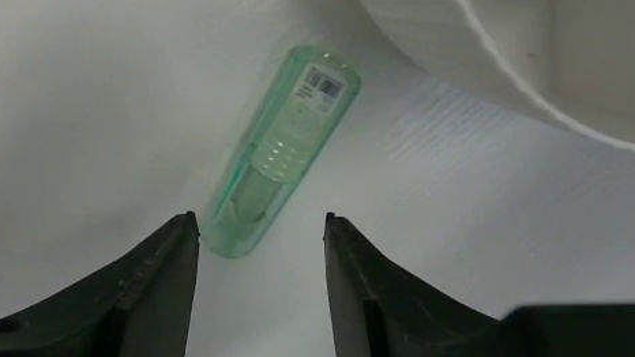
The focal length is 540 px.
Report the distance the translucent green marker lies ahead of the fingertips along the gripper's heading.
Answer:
Looks like 1.8 inches.
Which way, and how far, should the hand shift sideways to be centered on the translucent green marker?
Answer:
0.3 inches right.
